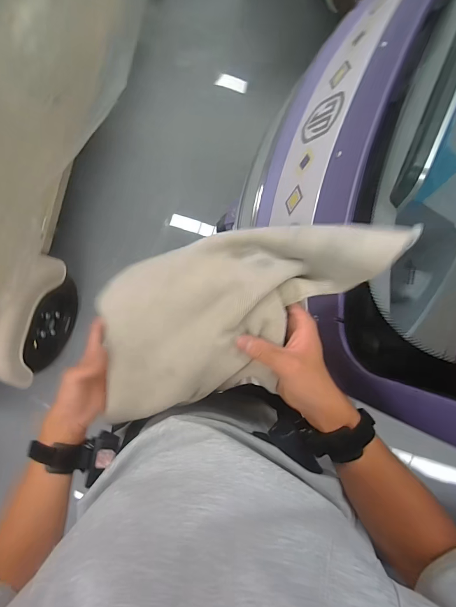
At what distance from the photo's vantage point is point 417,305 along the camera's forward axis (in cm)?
59.5

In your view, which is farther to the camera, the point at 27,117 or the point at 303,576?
the point at 27,117

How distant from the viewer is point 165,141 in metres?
2.46

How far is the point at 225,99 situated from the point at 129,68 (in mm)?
1411

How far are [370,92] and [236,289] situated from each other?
1.305 feet

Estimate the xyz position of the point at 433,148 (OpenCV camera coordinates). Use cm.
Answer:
(23.2, -17.4, 42.4)

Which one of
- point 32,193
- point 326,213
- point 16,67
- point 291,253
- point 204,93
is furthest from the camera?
point 204,93

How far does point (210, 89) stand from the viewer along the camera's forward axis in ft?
7.98

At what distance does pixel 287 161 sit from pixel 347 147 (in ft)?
0.46

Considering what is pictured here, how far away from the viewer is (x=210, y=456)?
0.32m

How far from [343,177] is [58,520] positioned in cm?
58.7

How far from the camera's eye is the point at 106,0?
1029mm

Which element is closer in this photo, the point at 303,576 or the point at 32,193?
the point at 303,576

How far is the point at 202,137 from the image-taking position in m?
2.54

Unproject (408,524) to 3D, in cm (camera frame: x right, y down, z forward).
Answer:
(16.8, 21.1, 30.7)

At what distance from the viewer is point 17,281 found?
35.45 inches

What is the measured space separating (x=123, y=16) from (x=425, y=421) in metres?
1.40

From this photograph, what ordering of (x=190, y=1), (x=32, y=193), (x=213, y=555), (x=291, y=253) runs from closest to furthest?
(x=213, y=555) < (x=291, y=253) < (x=32, y=193) < (x=190, y=1)

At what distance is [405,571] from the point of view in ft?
1.05

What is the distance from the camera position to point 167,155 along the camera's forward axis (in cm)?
249.3

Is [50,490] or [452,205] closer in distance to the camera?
[50,490]

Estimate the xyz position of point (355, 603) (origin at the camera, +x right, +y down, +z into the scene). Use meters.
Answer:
(0.071, 0.170, 0.175)

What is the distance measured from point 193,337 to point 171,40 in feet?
8.25
